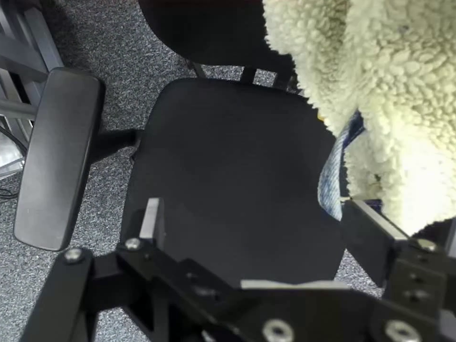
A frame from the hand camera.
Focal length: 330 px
**Question:** Would you mind estimating how wide the armrest at (68, 119) is, in cm? Leave out the unit.
**Answer:** 8.1

**Question:** Need the armrest at (68, 119)'s length. (Unit: cm) Leave out the unit.
**Answer:** 23.6

